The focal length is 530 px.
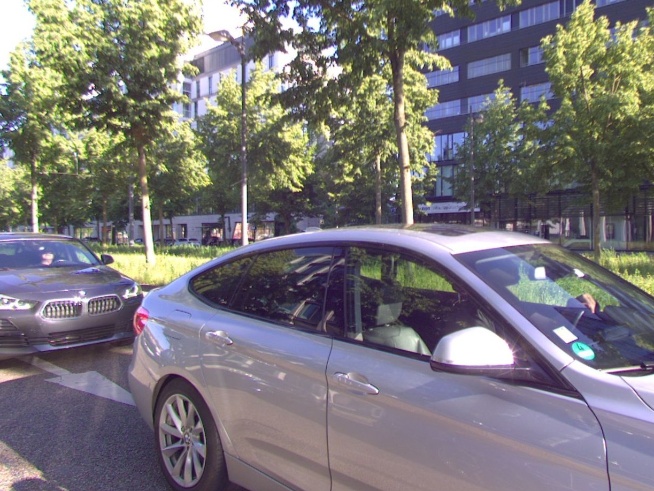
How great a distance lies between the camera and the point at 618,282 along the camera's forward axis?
8.64 ft

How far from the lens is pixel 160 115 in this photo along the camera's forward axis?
16085 millimetres

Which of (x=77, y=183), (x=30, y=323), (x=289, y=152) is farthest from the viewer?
(x=77, y=183)

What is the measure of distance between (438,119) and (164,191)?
27.3 meters

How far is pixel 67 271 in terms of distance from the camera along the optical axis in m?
6.99

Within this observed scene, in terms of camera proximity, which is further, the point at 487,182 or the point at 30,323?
the point at 487,182

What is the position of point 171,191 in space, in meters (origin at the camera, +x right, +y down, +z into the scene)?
(-10.65, -3.62, 37.56)

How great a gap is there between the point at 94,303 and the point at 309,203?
131 ft

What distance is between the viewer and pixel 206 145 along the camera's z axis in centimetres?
3201

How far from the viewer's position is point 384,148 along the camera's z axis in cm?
2474

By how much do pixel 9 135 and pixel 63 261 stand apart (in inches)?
696

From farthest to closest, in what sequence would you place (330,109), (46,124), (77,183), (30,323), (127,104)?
(77,183) → (46,124) → (127,104) → (330,109) → (30,323)

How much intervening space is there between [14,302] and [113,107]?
12.0m

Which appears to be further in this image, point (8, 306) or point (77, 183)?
point (77, 183)

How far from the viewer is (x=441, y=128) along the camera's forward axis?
51.0 meters

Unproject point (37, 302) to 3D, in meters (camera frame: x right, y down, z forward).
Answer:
(-3.15, 0.60, 6.08)

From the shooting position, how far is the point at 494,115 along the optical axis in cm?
3253

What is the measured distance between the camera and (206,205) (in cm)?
5241

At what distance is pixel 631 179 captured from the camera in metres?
25.5

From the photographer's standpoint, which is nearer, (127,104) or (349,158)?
(127,104)

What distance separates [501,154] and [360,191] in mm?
10213

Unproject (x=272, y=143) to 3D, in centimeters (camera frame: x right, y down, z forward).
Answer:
(-300, -558, 3008)

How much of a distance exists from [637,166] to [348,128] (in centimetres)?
1559
